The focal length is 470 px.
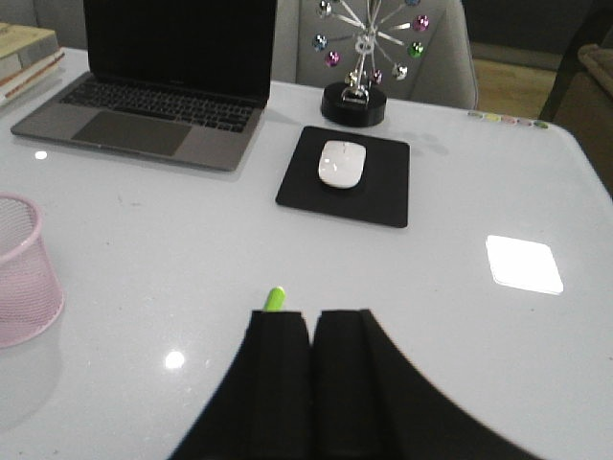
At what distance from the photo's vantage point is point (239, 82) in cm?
75.4

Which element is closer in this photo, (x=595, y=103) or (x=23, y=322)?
(x=23, y=322)

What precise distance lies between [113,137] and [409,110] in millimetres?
471

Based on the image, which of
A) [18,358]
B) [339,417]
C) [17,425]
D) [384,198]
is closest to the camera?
[339,417]

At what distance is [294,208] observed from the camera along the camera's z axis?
57.0 centimetres

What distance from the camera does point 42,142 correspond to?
62.0cm

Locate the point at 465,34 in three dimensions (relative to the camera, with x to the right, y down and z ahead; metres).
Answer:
(0.303, -0.345, 0.887)

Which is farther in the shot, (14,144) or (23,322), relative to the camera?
(14,144)

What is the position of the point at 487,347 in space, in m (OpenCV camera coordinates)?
(0.172, 0.120, 0.444)

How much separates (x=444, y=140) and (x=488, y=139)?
75 millimetres

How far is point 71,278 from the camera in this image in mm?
457

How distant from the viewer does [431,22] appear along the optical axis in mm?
903

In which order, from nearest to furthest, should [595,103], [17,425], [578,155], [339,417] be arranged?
[339,417]
[17,425]
[578,155]
[595,103]

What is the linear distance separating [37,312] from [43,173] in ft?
0.773

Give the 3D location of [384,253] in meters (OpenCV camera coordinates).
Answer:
(0.091, 0.039, 0.527)

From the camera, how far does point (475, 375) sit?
0.420 m

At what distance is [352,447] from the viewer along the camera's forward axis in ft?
0.253

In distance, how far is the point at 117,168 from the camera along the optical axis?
59.6 cm

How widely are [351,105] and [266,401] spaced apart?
0.686 metres

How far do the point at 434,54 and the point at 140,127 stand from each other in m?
0.564

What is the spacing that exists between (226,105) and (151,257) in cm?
32.8

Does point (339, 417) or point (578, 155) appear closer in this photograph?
point (339, 417)

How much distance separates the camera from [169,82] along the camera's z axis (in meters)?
0.768
